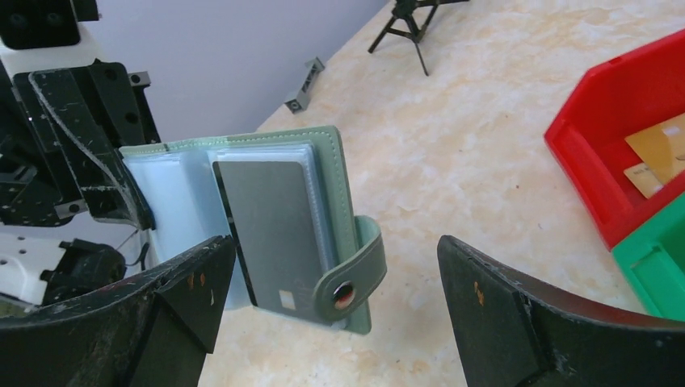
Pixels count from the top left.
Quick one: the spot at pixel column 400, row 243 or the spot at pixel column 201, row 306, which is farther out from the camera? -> spot at pixel column 400, row 243
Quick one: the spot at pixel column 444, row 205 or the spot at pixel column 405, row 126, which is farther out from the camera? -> spot at pixel column 405, row 126
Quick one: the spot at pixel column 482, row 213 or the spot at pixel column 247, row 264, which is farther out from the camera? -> spot at pixel column 482, row 213
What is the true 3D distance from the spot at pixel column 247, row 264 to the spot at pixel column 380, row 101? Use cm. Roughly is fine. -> 41
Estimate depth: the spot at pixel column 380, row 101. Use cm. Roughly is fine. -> 54
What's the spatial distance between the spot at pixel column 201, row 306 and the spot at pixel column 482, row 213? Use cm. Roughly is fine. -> 28
